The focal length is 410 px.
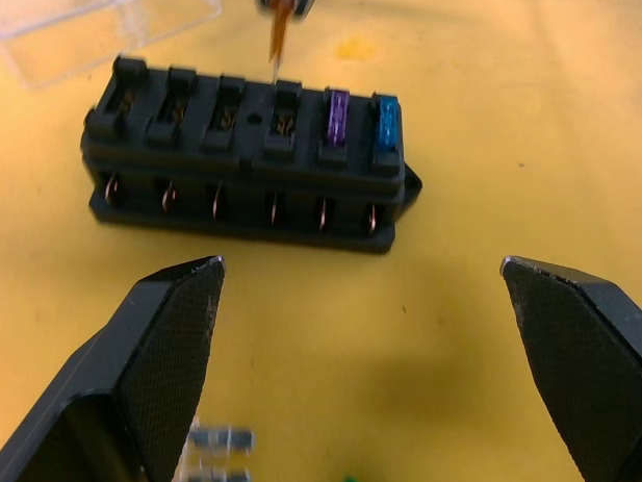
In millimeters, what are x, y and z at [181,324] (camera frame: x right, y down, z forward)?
(-25, 15, 75)

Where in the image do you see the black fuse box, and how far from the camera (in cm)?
(253, 160), 12.0 cm

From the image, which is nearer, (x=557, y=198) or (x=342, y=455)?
(x=342, y=455)

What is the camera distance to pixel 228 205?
13.3cm

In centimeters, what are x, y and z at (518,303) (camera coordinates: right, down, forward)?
(4.6, 1.5, 9.5)

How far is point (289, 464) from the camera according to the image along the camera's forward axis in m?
0.100

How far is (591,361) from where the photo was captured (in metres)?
0.068

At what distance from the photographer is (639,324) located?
64mm

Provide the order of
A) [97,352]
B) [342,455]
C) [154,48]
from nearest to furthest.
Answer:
[97,352], [342,455], [154,48]

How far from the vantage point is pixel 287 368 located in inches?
4.44

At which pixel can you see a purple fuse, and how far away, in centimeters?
(337, 116), 12.6 centimeters

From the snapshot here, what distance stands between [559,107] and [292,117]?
13.7cm

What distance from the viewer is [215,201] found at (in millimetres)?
130

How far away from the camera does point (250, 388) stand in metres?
0.109

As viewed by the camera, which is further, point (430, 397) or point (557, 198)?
point (557, 198)

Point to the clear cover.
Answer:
(107, 24)

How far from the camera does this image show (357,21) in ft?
0.678

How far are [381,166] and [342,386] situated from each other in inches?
2.48

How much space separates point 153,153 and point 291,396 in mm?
79

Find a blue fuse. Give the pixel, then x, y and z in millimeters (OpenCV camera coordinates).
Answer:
(386, 118), at (21, -39, 129)

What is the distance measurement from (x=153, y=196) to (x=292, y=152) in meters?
0.049
